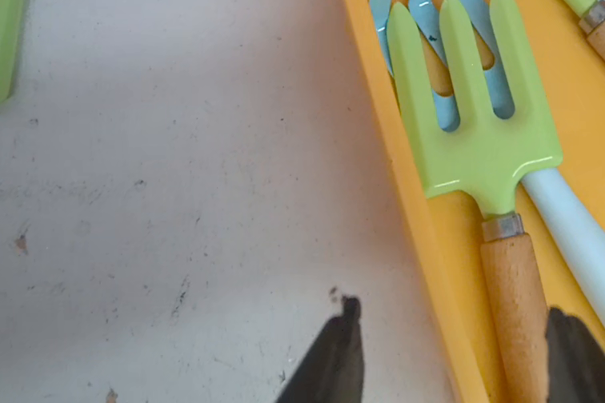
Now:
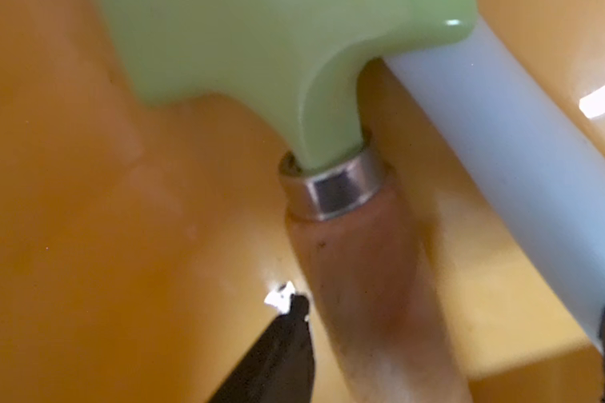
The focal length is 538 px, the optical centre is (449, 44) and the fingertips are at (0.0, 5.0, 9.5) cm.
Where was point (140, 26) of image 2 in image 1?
[438, 160]
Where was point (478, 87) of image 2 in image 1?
[557, 191]
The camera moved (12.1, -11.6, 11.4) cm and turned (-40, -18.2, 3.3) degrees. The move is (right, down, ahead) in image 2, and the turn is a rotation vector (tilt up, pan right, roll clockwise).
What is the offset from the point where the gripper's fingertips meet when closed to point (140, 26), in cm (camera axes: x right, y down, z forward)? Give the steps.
In image 1: (438, 160)
Lens distortion: small
With the camera's turn undone = (438, 160) rotated by (40, 18.2, -3.3) degrees = (626, -253)
Shift in x = 626 - 140 = 486 px
Pixels from centre = 626 - 449 = 177 px
Depth = (focal length · move right - pixels from centre · move ahead) / shift = (538 · 12.1 - 177 · 11.4) / 486 = (6509.8 - 2017.8) / 486 = 4492 / 486 = 9.2 cm
Right of the camera = (x - centre x) · depth / focal length = (140 - 449) · 9.2 / 538 = -5.3 cm
Down from the camera = (y - centre y) · depth / focal length = (26 - 44) · 9.2 / 538 = -0.3 cm
From the fingertips = (right, down, depth) - fingertips = (-5.3, -0.3, 9.2) - (0.0, 5.0, 9.5) = (-5.3, -5.3, -0.3) cm
Would closing now pinch that exact spot? no
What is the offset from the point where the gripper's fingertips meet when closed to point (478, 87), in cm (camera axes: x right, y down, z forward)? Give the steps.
In image 1: (557, 191)
Lens distortion: small
With the camera's turn undone = (557, 191) rotated by (40, 18.2, -3.3) degrees = (775, -229)
Shift in y = -229 - 87 = -316 px
Pixels from centre = -229 - 44 = -273 px
Depth = (focal length · move down - pixels from centre · move ahead) / shift = (538 · (-11.6) - (-273) · 11.4) / (-316) = (-6240.8 - (-3112.2)) / (-316) = -3128.6 / (-316) = 9.9 cm
Right of the camera = (x - centre x) · depth / focal length = (478 - 449) · 9.9 / 538 = 0.5 cm
Down from the camera = (y - centre y) · depth / focal length = (87 - 44) · 9.9 / 538 = 0.8 cm
From the fingertips = (right, down, depth) - fingertips = (0.5, 0.8, 9.9) - (0.0, 5.0, 9.5) = (0.5, -4.2, 0.4) cm
Would closing now pinch that exact spot? no
